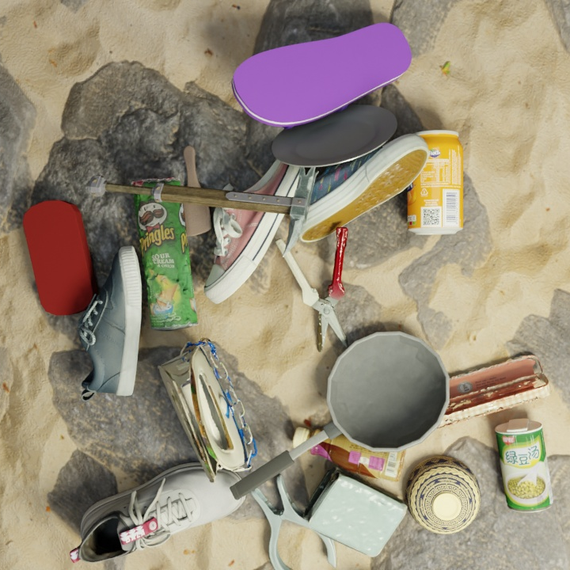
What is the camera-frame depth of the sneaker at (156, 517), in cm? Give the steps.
Edge pixels: (73, 550), (239, 480)
Actual span across the line of sight ≈ 26.5 cm
Span in pixels = √((239 − 73)² + (550 − 480)²) = 180 px
Focal length ≈ 730 px
Depth = focal length × actual span ÷ span in pixels = 730 × 26.5 ÷ 180 = 107.5 cm
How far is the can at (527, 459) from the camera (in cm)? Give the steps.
Edge pixels: (515, 419), (530, 512)
Actual span across the line of sight ≈ 13.7 cm
Span in pixels = √((530 − 515)² + (512 − 419)²) = 94 px
Depth = focal length × actual span ÷ span in pixels = 730 × 13.7 ÷ 94 = 106.4 cm
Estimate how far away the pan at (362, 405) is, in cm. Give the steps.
Edge pixels: (232, 486), (438, 425)
Actual span across the line of sight ≈ 31.2 cm
Span in pixels = √((438 − 232)² + (486 − 425)²) = 215 px
Depth = focal length × actual span ÷ span in pixels = 730 × 31.2 ÷ 215 = 105.9 cm
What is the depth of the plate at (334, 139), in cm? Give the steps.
Edge pixels: (276, 159), (395, 117)
Actual span across the line of sight ≈ 17.7 cm
Span in pixels = √((395 − 276)² + (159 − 117)²) = 126 px
Depth = focal length × actual span ÷ span in pixels = 730 × 17.7 ÷ 126 = 102.5 cm
